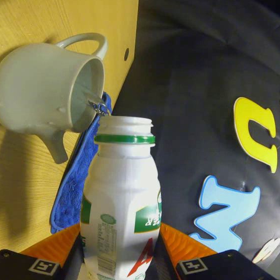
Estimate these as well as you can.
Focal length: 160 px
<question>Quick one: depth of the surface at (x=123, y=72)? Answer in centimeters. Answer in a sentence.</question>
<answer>In camera coordinates, the surface at (x=123, y=72) has a depth of 52.8 centimetres.</answer>
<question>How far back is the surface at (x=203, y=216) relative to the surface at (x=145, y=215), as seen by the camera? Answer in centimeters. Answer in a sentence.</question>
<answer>Taking the surface at (x=145, y=215) as the reference, the surface at (x=203, y=216) is farther away by 34.3 centimetres.</answer>
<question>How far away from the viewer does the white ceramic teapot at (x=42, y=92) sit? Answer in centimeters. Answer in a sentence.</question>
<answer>Measured from the camera, the white ceramic teapot at (x=42, y=92) is 7.4 centimetres away.</answer>
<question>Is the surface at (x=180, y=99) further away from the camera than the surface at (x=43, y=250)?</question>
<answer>yes</answer>
